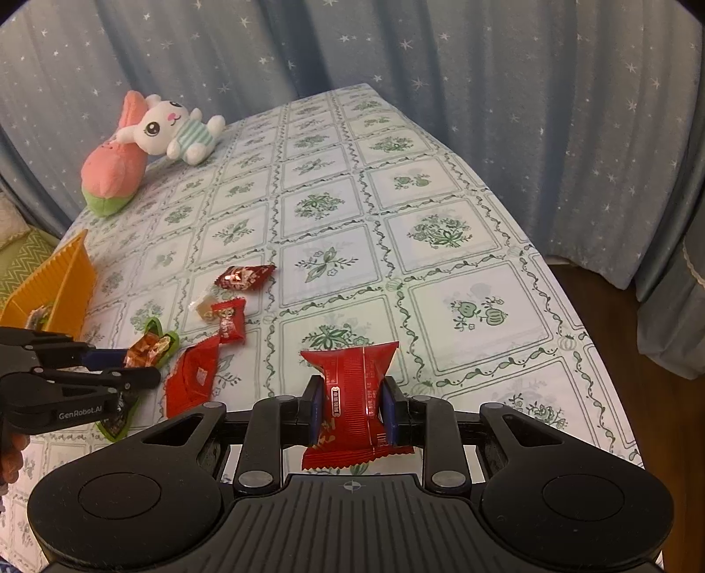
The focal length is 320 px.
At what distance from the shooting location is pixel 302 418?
9.2 cm

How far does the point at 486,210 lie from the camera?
0.27 metres

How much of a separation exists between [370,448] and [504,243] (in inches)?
7.90

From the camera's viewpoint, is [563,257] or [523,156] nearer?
[523,156]

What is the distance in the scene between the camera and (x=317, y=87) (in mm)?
660

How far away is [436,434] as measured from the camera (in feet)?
0.24

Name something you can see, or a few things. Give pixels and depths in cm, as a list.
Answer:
- red wrapped cake (357, 397): 12.5 cm

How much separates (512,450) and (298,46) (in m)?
0.82

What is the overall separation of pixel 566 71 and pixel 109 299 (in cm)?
101.1

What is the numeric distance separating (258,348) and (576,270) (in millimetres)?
1242

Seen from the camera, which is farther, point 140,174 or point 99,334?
point 140,174

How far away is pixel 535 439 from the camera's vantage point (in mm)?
70

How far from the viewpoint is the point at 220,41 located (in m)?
0.55

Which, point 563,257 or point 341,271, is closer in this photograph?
point 341,271

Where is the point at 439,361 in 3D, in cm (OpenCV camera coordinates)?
(5.6, 3.6, 20.1)

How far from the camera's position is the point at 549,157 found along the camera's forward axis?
26.77 inches

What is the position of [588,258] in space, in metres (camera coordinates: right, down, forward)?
(0.873, -0.174, 0.981)

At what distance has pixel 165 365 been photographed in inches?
9.87
